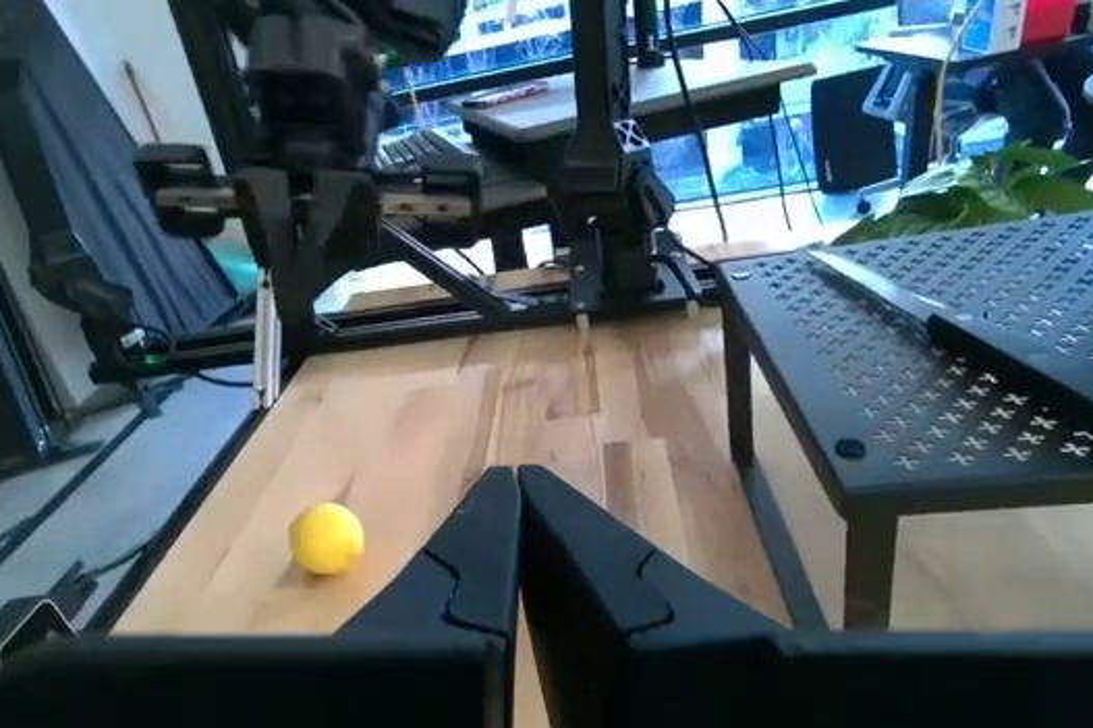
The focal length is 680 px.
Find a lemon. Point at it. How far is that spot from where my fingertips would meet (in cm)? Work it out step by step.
Where the fingertips would meet: at (527, 489), depth ≈ 10.9 cm
Lemon: at (328, 538), depth ≈ 41.5 cm
Forward = object depth - fingertip depth = 41.5 - 10.9 = 30.6 cm
Right of the fingertips ≈ -9.2 cm
Down from the fingertips ≈ 8.2 cm
Distance = sqrt(forward^2 + right^2 + down^2) = sqrt(30.6^2 + (-9.2)^2 + 8.2^2) = 33.0 cm
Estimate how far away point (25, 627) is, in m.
0.371
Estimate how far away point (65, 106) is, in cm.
278.3
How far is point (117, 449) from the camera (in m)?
2.500
